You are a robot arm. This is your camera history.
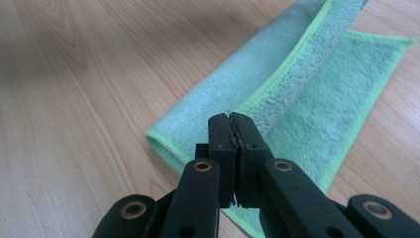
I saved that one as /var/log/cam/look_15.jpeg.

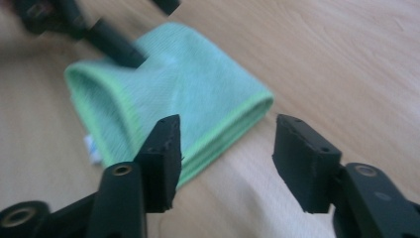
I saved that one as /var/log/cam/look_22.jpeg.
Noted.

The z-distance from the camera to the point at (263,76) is 7.8 inches.
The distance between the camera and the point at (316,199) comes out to 2.9 inches.
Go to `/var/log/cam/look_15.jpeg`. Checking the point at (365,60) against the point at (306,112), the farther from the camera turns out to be the point at (365,60).
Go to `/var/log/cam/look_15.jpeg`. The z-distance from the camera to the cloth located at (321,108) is 7.8 inches.
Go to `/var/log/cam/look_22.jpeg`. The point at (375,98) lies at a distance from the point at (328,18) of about 4.4 inches.
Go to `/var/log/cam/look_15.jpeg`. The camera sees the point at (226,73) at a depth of 8.1 inches.
